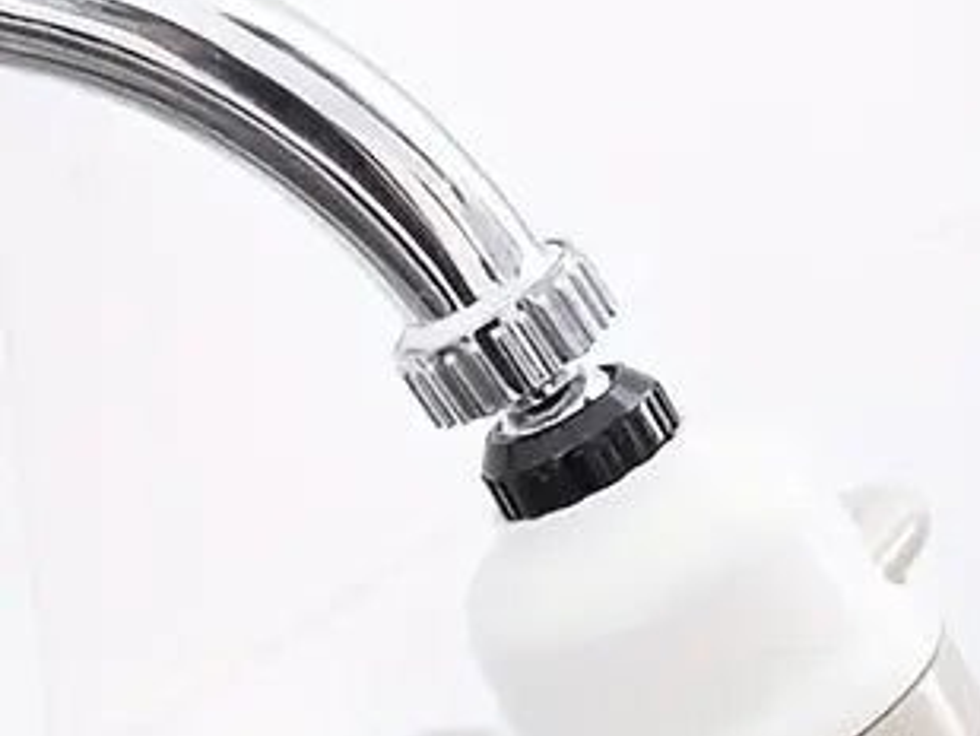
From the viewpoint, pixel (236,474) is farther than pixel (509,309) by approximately 33.4 centimeters.
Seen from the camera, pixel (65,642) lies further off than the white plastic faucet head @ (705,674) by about 29.1 centimeters.
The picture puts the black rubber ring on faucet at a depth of 75.4 centimeters.
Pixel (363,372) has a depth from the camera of 111.5 centimeters.
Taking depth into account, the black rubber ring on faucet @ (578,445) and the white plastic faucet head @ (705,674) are 3.4 centimeters apart.
